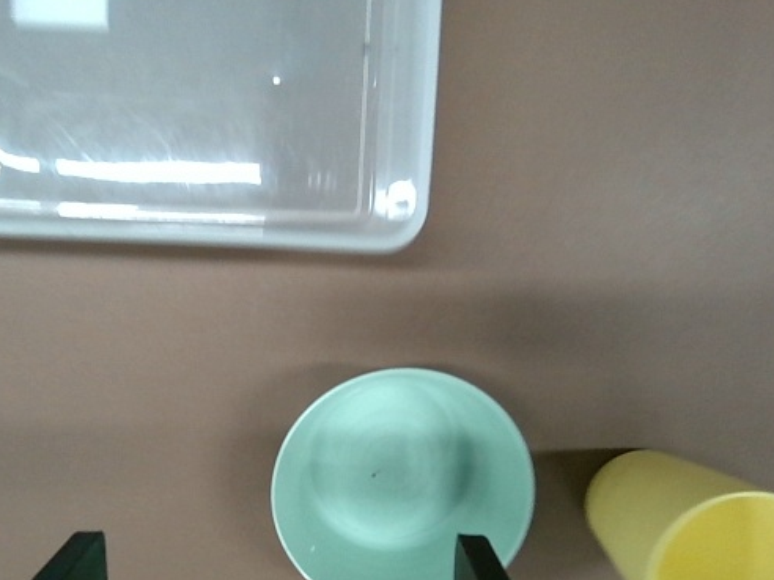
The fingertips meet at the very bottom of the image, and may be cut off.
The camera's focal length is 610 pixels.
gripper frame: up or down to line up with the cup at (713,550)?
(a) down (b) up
(a) down
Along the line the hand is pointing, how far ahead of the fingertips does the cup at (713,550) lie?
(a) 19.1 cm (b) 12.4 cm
(b) 12.4 cm
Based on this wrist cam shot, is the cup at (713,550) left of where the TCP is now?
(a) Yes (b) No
(b) No
